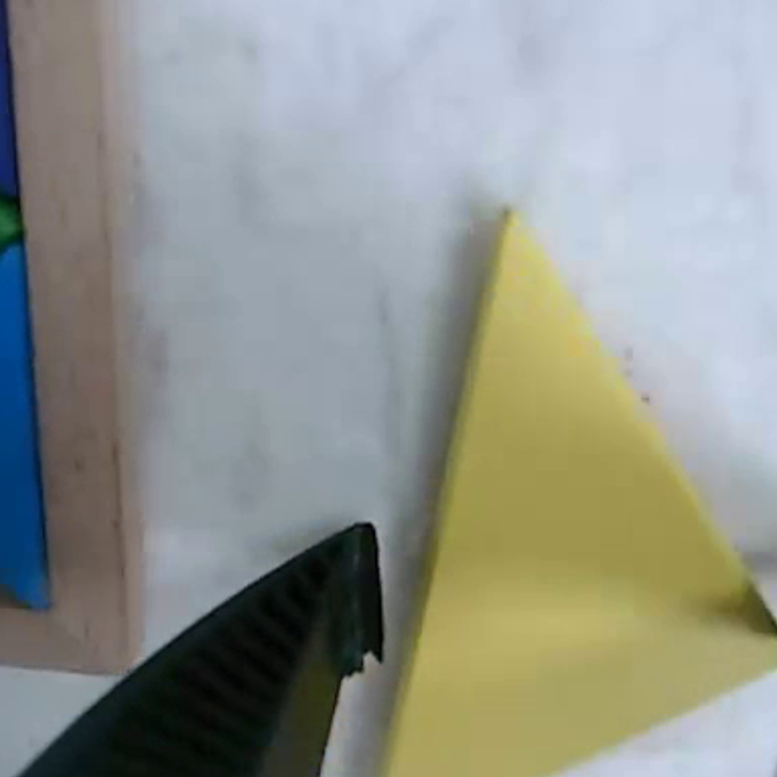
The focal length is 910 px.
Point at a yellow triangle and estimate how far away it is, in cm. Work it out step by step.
Position in the image: (593, 609)
Edges: (436, 536), (761, 606)
Span in the image = sqrt((761 - 436)^2 + (606 - 536)^2) = 332 px
Physical span: about 4.2 cm
Distance = focal length * physical span / span in the image = 910 * 4.2 / 332 = 11.5 cm
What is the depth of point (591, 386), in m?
0.11
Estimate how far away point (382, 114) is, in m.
0.10
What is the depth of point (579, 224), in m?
0.10
